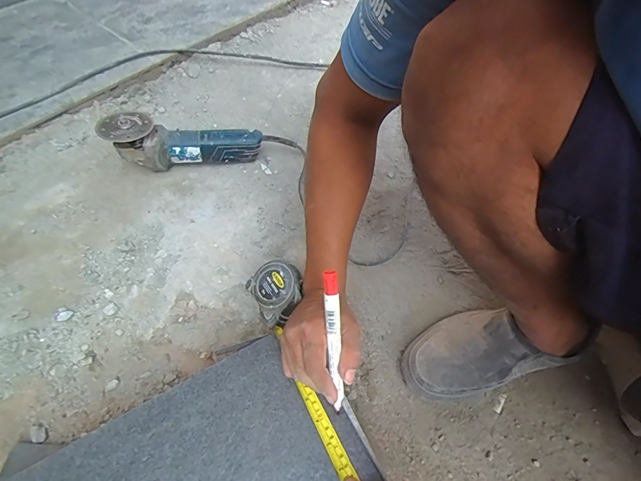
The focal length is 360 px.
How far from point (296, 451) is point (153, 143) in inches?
22.45

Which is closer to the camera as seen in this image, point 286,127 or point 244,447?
point 244,447

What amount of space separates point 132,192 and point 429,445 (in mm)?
659

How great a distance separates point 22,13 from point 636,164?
6.386 ft

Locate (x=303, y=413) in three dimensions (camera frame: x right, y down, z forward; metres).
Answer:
(-0.020, 0.195, 0.401)

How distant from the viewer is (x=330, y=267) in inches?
16.60

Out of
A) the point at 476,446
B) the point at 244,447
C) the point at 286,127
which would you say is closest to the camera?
the point at 244,447

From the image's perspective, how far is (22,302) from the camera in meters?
0.554

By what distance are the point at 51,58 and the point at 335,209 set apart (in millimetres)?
1088

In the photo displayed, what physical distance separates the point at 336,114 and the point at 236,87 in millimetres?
566

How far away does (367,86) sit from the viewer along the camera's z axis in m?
0.345

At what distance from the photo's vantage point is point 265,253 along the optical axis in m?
0.616

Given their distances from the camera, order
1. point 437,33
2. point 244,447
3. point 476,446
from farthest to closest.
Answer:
point 476,446, point 244,447, point 437,33

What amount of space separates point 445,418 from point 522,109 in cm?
40.9

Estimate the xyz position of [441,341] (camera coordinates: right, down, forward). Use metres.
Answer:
(0.166, 0.137, 0.487)

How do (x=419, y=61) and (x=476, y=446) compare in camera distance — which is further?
(x=476, y=446)

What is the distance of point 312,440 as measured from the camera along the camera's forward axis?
385mm

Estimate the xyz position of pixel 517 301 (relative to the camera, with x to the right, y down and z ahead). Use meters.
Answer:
(0.218, 0.067, 0.394)

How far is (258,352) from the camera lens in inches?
17.52

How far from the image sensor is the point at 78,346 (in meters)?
0.525

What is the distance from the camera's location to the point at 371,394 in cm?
49.4

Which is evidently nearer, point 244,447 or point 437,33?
point 437,33

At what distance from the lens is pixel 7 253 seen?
60.3cm
